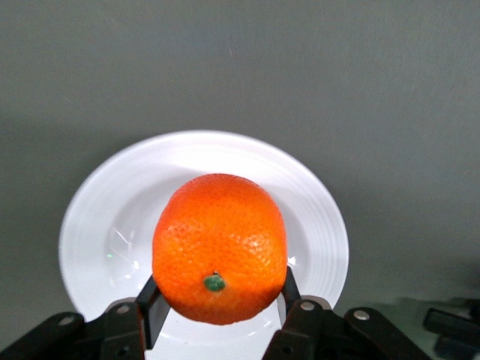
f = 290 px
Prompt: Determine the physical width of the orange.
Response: It measures about 6.0 centimetres.

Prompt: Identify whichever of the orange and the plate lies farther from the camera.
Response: The plate is the farther one.

